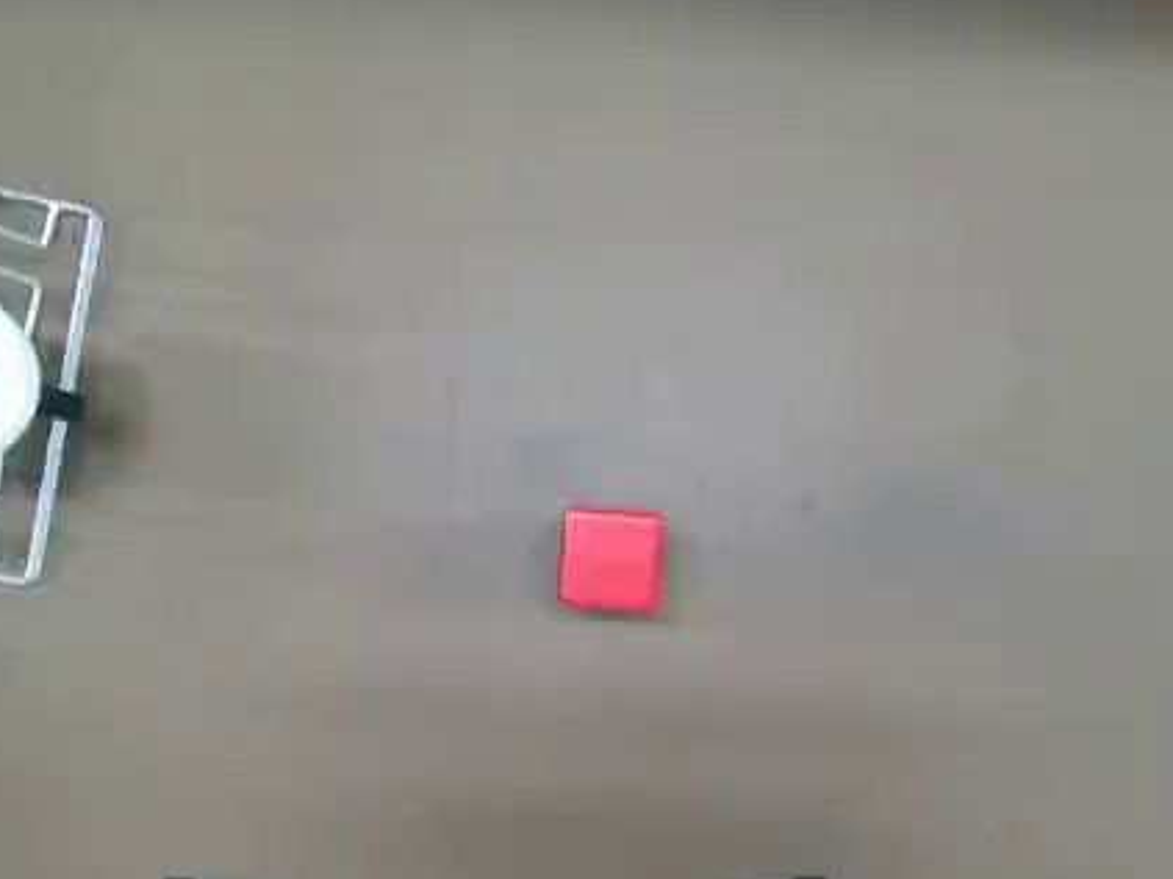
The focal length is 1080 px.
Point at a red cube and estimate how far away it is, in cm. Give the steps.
Location: (608, 567)
Opposite edges: (607, 610), (613, 511)
Size in pixels = √((613 − 607)² + (610 − 511)²) = 99 px
Real size ≈ 5.5 cm
Depth = focal length × real size / size in pixels = 1080 × 5.5 / 99 = 60.0 cm
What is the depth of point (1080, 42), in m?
0.620
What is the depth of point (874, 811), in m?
0.642
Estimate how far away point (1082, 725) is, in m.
0.636
